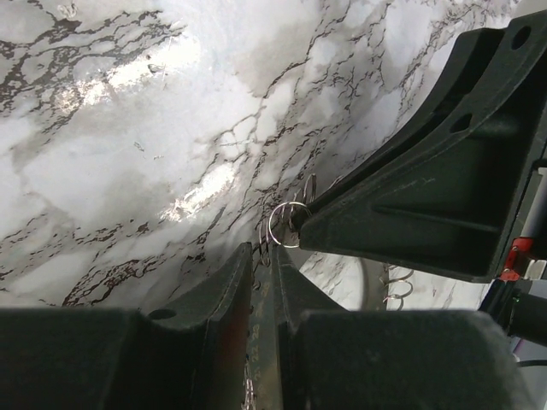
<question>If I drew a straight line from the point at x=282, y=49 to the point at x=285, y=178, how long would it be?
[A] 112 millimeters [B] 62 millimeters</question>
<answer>[B]</answer>
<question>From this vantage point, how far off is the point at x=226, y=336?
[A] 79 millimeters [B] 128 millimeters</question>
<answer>[A]</answer>
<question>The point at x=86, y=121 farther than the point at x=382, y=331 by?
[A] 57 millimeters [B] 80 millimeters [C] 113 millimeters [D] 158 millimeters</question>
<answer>[B]</answer>
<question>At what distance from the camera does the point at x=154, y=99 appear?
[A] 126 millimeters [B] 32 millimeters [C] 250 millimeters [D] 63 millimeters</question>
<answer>[A]</answer>
